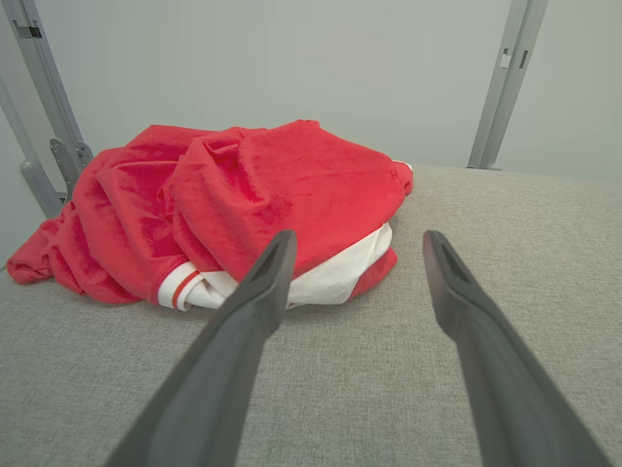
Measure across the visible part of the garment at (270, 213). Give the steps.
True size ~ 30.1 cm
Endpoints: (44, 222), (396, 209)
Apparent size = sqrt((396 - 44)**2 + (222 - 209)**2) = 352 px
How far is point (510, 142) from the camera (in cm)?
76.7
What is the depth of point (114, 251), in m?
0.214
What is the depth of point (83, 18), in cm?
62.5
